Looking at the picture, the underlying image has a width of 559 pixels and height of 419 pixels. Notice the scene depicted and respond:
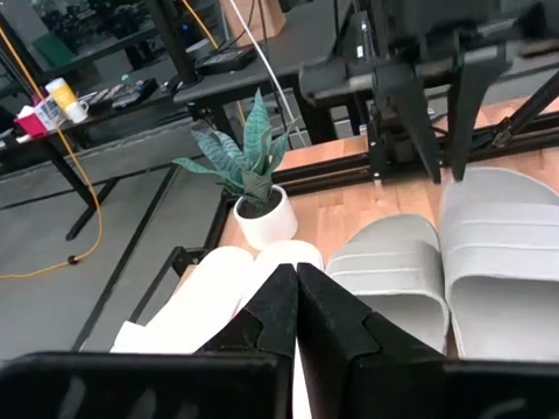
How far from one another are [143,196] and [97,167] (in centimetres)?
125.8

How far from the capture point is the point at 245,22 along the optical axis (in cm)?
112.9

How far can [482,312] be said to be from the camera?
28.1 centimetres

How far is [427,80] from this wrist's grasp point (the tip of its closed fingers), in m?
0.220

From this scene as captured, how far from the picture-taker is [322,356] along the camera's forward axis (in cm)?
7.9

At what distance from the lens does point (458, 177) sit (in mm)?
288

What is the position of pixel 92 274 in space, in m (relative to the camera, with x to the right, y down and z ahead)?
(-1.243, 0.430, 2.431)

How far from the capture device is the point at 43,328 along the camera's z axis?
215.9cm

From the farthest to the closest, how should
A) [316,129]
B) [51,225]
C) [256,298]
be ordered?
[51,225]
[316,129]
[256,298]

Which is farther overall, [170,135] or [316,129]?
[170,135]

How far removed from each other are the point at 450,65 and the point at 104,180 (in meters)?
3.758

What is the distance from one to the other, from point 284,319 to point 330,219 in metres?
0.633

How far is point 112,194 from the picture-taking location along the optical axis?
3.293 metres

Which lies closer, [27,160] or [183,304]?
[183,304]

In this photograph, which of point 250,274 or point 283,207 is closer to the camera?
point 250,274

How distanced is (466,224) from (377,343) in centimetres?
26.9

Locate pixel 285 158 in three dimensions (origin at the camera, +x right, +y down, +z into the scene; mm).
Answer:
(14, -120, 900)

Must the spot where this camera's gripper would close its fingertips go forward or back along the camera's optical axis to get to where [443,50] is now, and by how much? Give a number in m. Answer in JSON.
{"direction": "forward", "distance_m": 0.145}

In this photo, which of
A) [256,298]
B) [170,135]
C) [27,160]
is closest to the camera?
[256,298]

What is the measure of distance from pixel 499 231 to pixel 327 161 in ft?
1.804

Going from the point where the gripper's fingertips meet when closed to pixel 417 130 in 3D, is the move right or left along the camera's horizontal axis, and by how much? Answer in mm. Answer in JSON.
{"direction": "right", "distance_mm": 95}

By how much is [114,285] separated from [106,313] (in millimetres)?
214

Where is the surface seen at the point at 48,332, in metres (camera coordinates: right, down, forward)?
(-1.354, 0.720, 2.118)

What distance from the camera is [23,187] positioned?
4.242 m

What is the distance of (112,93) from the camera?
2321mm

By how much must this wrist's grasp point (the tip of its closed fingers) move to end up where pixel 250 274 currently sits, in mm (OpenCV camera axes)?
(-35, 47, 282)

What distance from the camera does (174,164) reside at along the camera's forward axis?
3.333m
